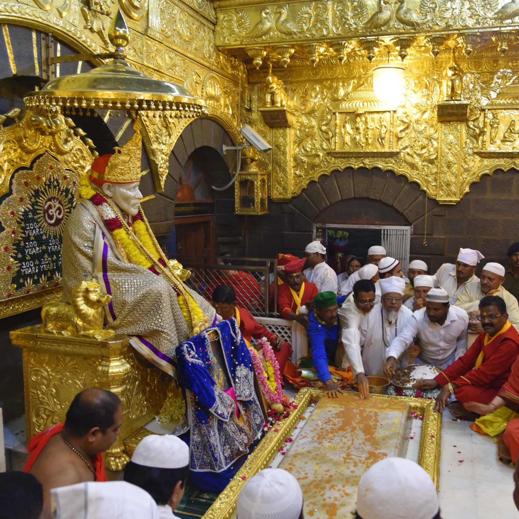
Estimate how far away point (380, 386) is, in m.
4.641
